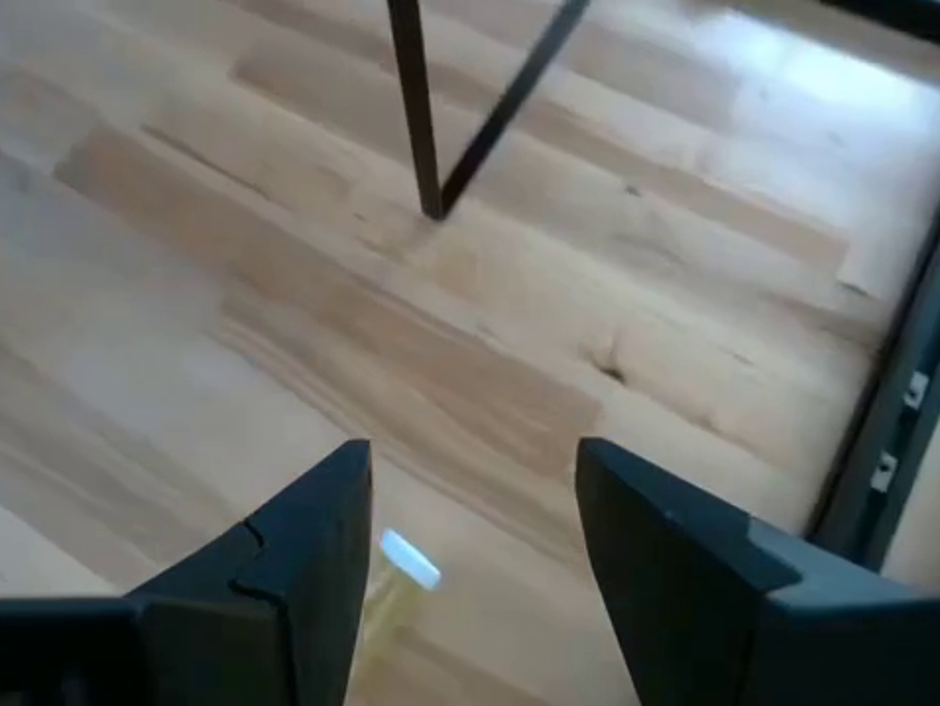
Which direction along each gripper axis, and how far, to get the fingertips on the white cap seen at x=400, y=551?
0.8 in left, then 4.2 in down, then 4.4 in forward

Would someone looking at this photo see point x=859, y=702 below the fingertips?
yes

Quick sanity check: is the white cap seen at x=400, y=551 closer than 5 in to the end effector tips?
no

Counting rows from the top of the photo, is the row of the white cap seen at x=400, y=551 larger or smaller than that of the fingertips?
larger

